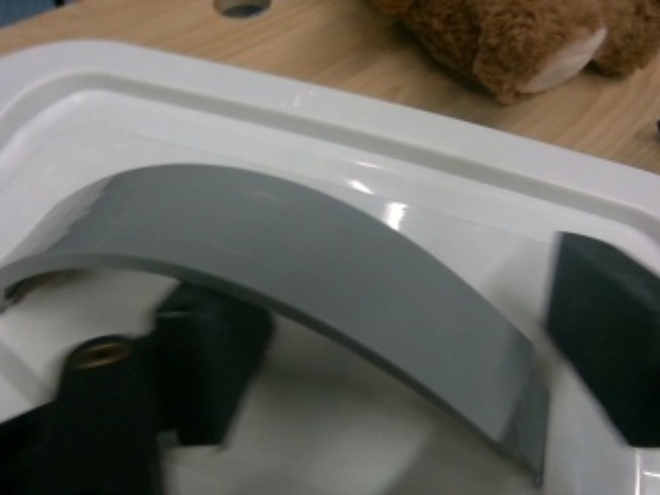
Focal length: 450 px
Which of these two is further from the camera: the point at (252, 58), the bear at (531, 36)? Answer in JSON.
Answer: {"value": "point at (252, 58)"}
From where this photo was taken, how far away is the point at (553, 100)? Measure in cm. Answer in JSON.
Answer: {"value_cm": 33.1}
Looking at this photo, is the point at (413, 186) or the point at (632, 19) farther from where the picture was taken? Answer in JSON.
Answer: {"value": "point at (632, 19)"}
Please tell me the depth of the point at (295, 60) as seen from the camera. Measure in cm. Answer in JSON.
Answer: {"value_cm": 35.6}
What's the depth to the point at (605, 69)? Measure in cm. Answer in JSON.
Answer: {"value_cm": 34.0}
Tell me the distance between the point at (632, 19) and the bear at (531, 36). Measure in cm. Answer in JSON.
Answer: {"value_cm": 13.8}
